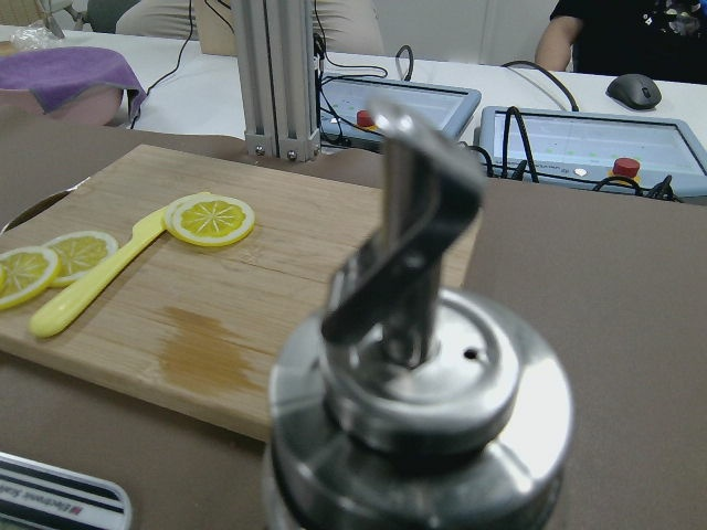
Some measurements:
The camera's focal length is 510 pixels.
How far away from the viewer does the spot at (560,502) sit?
9.3 inches
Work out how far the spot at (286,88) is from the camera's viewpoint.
18.0 inches
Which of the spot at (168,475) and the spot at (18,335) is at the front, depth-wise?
the spot at (168,475)
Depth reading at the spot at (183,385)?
10.6 inches
